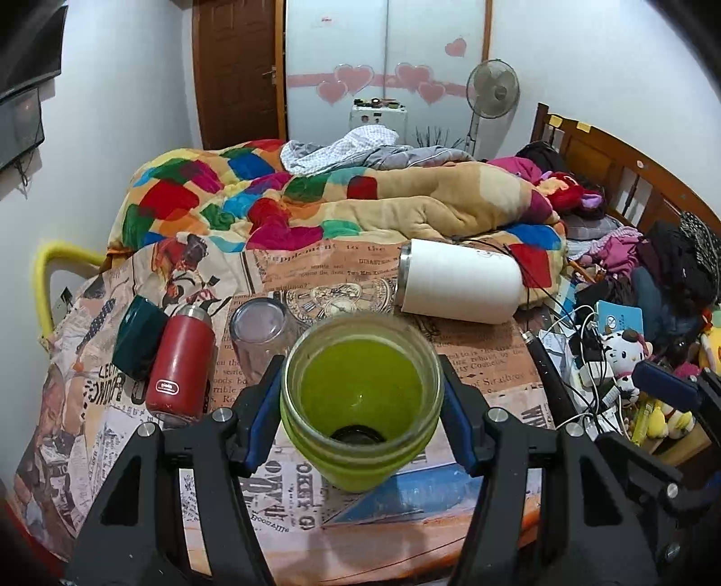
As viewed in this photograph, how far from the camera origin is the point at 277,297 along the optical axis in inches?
13.42

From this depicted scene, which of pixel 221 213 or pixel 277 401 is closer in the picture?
pixel 277 401

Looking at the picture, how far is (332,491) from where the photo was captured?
191 mm

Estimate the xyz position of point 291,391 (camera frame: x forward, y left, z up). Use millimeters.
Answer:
(88, 24, -34)

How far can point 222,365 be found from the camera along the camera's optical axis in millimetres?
271

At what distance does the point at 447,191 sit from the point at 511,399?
0.520 metres

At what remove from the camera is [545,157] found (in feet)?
3.220

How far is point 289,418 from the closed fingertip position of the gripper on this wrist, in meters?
0.053

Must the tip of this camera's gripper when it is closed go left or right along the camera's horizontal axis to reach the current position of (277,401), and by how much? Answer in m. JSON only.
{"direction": "left", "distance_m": 0.030}

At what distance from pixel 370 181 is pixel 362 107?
46.59 inches

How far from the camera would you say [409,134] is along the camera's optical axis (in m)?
1.861

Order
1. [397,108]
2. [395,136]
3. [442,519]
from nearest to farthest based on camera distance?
[442,519], [395,136], [397,108]

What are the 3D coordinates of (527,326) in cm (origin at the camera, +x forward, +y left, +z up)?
(53.3, -37.1, -7.9)

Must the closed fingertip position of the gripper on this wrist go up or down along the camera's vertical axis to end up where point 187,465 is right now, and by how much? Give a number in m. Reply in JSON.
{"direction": "down", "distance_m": 0.017}

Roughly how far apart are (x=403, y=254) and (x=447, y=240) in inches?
13.49

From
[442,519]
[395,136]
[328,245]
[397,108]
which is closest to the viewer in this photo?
[442,519]

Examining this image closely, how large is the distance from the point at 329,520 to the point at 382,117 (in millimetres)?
1845

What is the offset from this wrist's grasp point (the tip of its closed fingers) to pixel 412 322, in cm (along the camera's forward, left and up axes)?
(18.9, -6.1, -0.2)

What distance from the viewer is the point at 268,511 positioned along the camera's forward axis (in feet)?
0.565

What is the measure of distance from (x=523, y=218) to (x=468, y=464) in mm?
734

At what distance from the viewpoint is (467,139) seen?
172.4 cm

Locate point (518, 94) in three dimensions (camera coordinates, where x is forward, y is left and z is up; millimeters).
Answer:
(1249, -1032, 1286)

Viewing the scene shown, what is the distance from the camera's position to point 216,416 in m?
0.071

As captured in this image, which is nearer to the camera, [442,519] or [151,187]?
[442,519]

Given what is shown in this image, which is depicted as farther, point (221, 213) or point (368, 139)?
point (368, 139)

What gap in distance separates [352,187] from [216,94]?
2349mm

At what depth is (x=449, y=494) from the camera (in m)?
0.187
